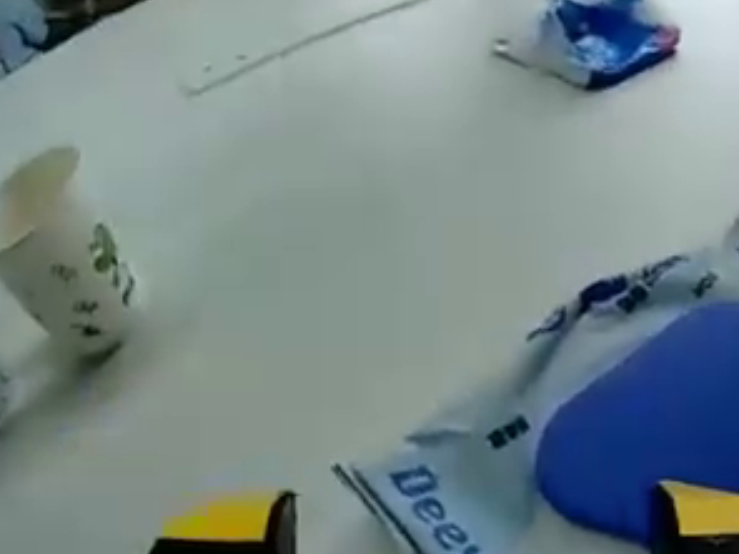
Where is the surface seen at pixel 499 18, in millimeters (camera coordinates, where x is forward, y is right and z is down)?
(436, 113, -238)

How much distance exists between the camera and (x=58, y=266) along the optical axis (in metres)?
0.191

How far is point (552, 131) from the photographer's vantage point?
0.292 metres

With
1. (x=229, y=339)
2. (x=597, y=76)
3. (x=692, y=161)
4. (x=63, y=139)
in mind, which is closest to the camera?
(x=229, y=339)

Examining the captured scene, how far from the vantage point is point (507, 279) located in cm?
22.1

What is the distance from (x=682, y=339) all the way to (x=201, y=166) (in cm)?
29.6

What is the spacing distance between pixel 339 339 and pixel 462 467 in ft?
0.260

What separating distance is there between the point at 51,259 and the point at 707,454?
0.248 meters

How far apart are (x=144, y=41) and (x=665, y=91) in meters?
0.614

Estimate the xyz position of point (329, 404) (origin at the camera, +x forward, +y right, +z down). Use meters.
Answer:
(0.195, -0.016, 0.048)

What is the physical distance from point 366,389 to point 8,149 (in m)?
0.517

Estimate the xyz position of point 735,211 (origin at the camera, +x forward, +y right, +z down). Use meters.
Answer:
(0.221, 0.183, -0.033)

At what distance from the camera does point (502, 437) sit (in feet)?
0.528

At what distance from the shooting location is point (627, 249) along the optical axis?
0.715ft

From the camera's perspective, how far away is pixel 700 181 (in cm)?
24.0

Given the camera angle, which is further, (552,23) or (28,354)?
(552,23)

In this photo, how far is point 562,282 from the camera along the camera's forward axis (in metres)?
0.213

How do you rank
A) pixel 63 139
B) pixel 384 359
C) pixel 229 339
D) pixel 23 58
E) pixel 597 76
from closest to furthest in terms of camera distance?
pixel 384 359 → pixel 229 339 → pixel 597 76 → pixel 63 139 → pixel 23 58

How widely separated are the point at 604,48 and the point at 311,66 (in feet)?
0.771

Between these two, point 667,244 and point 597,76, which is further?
point 597,76

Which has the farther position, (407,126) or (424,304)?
(407,126)

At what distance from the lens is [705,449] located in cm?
13.8

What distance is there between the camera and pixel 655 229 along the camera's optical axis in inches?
8.80
